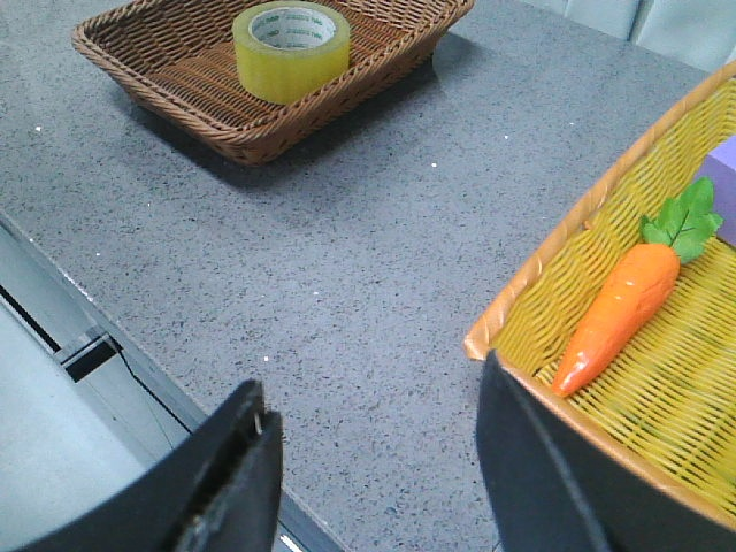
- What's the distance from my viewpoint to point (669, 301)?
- 16 in
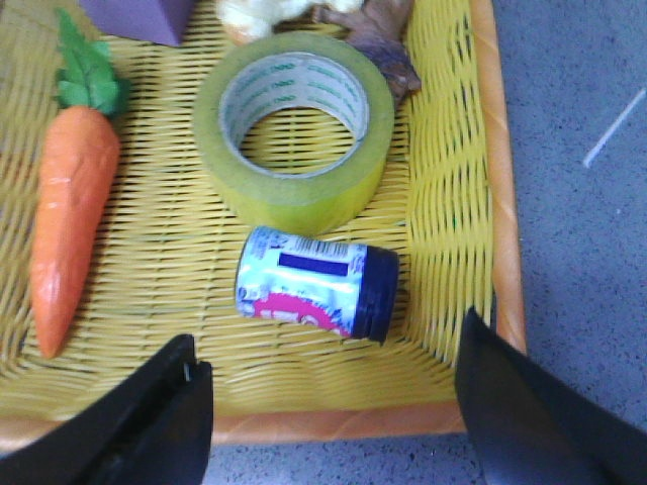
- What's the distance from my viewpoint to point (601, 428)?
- 3 in
